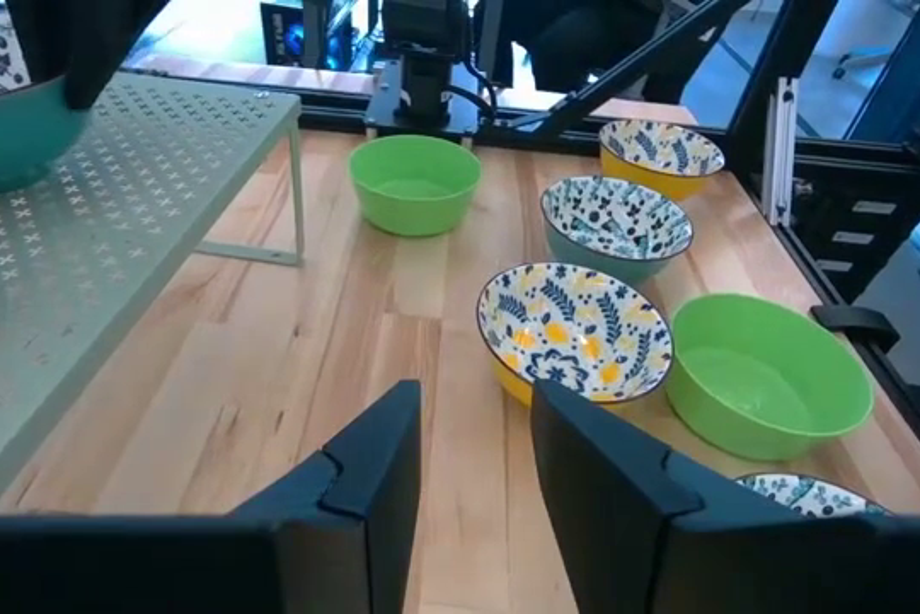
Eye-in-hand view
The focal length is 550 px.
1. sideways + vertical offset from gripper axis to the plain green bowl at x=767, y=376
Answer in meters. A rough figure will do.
right: 0.23, down: 0.12
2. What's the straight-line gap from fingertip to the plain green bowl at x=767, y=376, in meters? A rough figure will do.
0.36
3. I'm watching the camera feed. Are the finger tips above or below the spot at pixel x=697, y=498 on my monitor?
above
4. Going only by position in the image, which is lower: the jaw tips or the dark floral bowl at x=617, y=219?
the jaw tips
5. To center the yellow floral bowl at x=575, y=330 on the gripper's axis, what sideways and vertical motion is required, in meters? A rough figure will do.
right: 0.09, down: 0.09
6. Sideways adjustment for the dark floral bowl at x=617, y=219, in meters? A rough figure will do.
right: 0.15
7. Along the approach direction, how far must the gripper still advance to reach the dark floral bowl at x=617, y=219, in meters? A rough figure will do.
0.39
